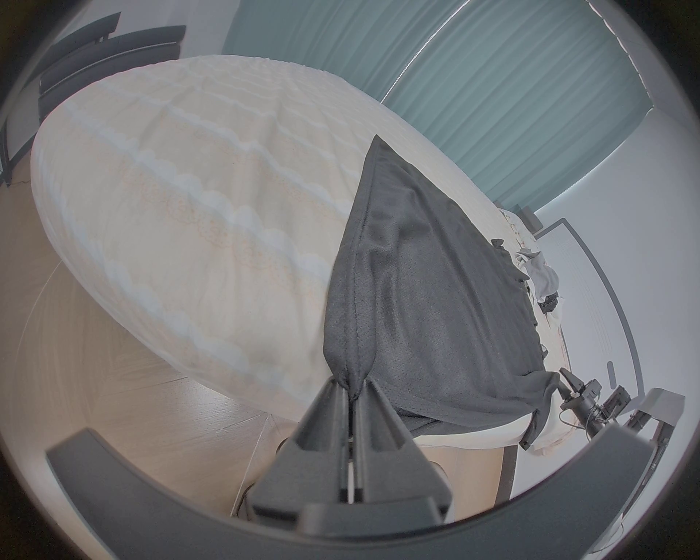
Subtracting the depth of the spot at pixel x=367, y=272 from that of the spot at pixel x=502, y=170 gives 107.8 cm.
In camera coordinates, the spot at pixel x=474, y=189 has a depth of 84.3 cm.
The range from the camera to the spot at pixel x=294, y=402 is 10.2 cm.
The distance of the spot at pixel x=474, y=189 from the spot at pixel x=367, y=272 is about 107.7 cm.
The camera sees the spot at pixel x=212, y=226 at a depth of 9.7 cm.
The camera is separated from the spot at pixel x=512, y=331 by 25.7 cm.
In the real scene, the spot at pixel x=512, y=331 and the spot at pixel x=502, y=170 are separated by 176.4 cm, point to point.
